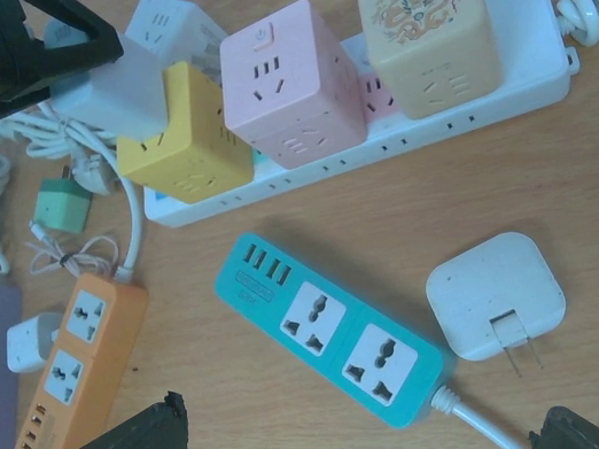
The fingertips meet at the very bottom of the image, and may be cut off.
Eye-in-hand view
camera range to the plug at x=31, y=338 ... 37.3 centimeters
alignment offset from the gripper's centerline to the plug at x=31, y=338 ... Left by 27.6 centimeters and down by 14.1 centimeters
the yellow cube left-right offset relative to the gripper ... Left by 9.8 centimeters
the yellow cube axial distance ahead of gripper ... 19.2 centimeters
